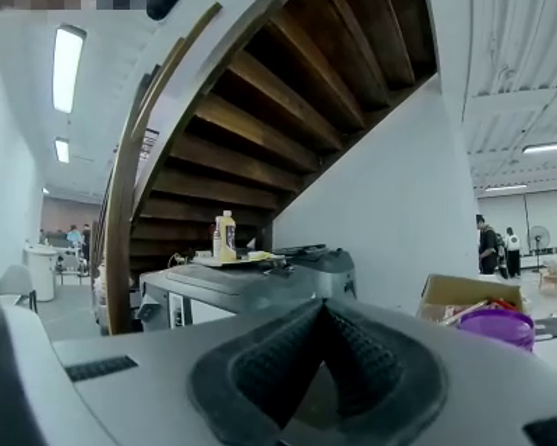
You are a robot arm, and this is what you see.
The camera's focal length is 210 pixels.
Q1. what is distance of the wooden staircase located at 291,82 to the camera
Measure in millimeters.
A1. Roughly 1104 millimeters from the viewpoint.

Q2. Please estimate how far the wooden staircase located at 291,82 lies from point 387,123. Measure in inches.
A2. About 36.7 inches, straight-line.

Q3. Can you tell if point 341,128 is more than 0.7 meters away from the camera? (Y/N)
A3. Y.

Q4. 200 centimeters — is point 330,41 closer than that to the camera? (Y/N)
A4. Y.

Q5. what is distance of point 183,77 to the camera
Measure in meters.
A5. Estimated at 1.400 meters.

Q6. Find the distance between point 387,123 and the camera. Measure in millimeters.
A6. It's about 1486 millimeters away.

